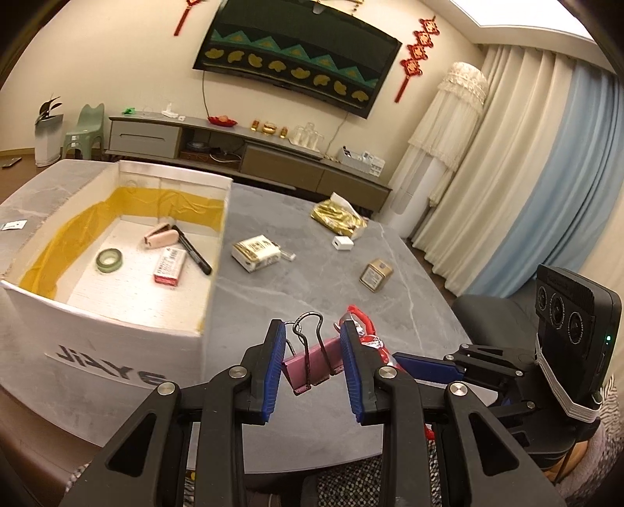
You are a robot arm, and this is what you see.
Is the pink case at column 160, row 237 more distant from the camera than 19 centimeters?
Yes
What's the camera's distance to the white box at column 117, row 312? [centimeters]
22.9
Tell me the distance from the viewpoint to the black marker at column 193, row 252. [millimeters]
355
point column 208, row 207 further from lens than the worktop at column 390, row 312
No
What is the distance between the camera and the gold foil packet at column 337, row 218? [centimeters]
63.3
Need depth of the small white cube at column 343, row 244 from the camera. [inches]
22.2
